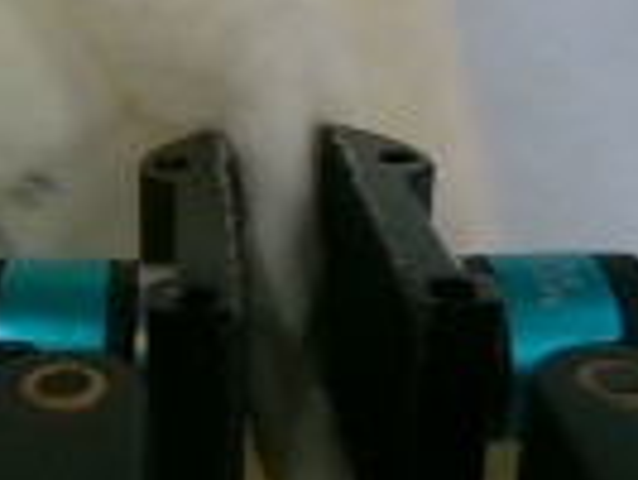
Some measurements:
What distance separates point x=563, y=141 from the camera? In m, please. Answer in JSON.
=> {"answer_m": 0.134}
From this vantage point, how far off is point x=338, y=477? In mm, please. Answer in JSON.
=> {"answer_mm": 94}
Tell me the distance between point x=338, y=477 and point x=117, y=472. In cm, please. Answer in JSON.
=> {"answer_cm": 3.9}
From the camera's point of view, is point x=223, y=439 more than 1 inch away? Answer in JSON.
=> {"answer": true}
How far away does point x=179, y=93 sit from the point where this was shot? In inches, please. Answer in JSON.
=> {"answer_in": 4.1}
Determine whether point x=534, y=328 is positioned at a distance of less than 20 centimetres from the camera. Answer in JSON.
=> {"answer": true}
